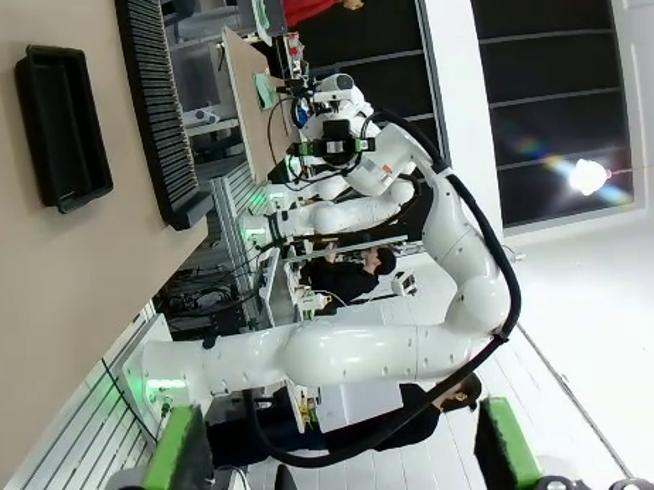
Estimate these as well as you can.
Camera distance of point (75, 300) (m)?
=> Approximately 0.542 m
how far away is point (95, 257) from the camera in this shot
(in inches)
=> Approximately 24.1 in
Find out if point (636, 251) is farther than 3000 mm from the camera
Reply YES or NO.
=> YES
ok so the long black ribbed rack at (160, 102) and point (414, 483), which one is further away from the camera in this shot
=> Point (414, 483)
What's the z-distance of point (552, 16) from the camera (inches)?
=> Approximately 185.7 in
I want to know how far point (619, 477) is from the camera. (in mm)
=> Approximately 2380 mm
